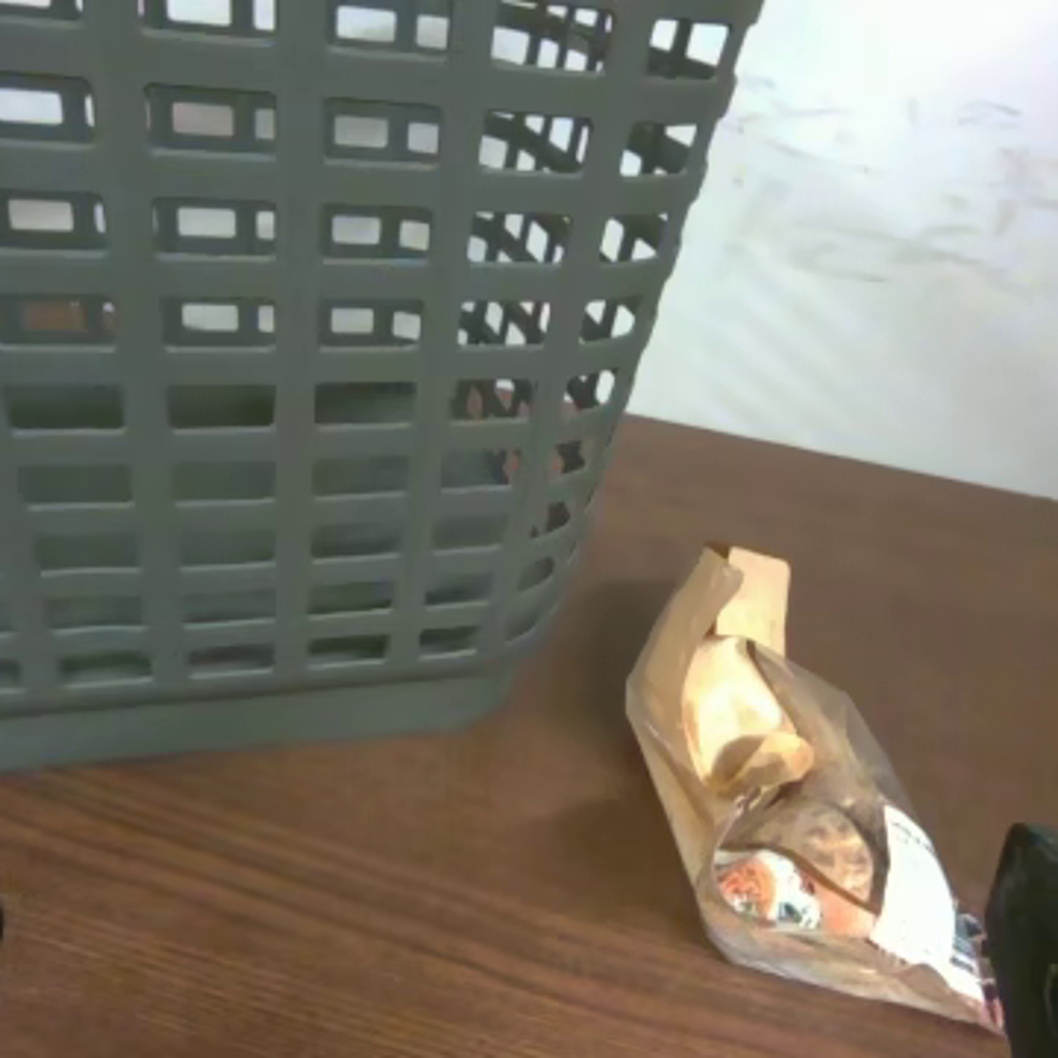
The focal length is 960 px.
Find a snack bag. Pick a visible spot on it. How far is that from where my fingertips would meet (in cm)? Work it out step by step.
Where the fingertips would meet: pixel (501, 876), depth ≈ 9.5 cm
Snack bag: pixel (809, 853), depth ≈ 26.2 cm
Forward = object depth - fingertip depth = 26.2 - 9.5 = 16.7 cm
Right of the fingertips ≈ 8.5 cm
Down from the fingertips ≈ 5.5 cm
Straight-line distance = sqrt(forward^2 + right^2 + down^2) = sqrt(16.7^2 + 8.5^2 + 5.5^2) = 19.5 cm
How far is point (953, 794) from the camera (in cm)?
35.9
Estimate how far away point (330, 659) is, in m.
0.314
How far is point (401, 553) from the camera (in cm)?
28.9
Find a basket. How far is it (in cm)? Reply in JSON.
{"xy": [116, 307], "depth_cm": 21.3}
